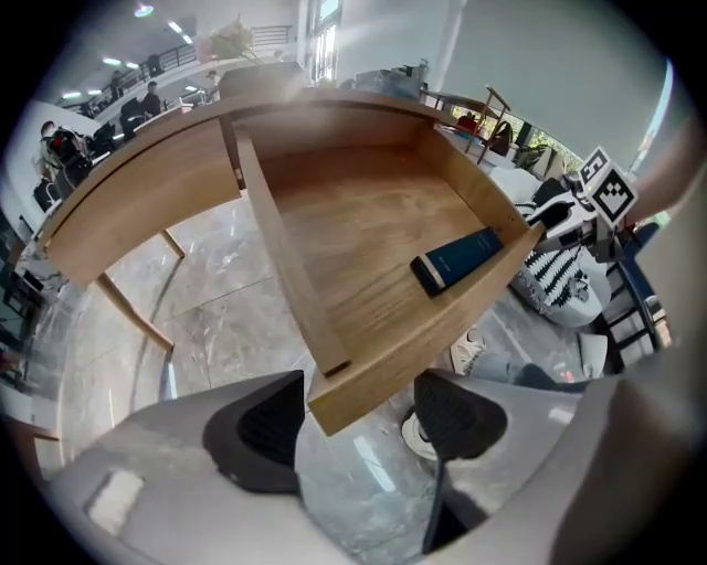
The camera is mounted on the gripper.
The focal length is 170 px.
Camera-to-blue box @ (x=455, y=262) range? No need to be exact. I'd estimate 17 centimeters.
Camera-to-point (x=340, y=311) range? No need to be exact. I'd estimate 14 centimeters.
Camera-to-point (x=301, y=189) range? No need to be exact. I'd estimate 19 centimeters.
Camera-to-point (x=231, y=371) range? No need to be exact. I'd estimate 33 centimeters.
Camera-to-point (x=363, y=323) range? No need to be exact. I'd estimate 14 centimeters.
Camera-to-point (x=275, y=331) range? No need to be exact. I'd estimate 40 centimeters.
what's the real distance the blue box @ (x=455, y=262) to point (x=363, y=323)
No need to be exact. Estimated: 12 centimeters.
